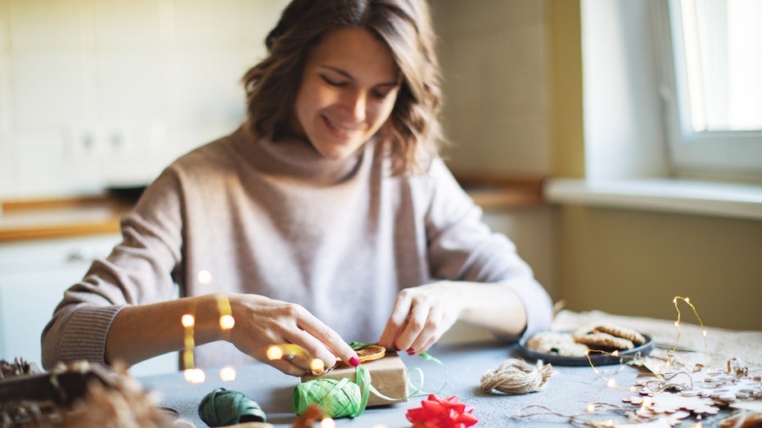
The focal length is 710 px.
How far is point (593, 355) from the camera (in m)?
1.01
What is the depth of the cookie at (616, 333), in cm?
106.2
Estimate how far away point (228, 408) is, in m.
0.80
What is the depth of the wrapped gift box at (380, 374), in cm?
87.7
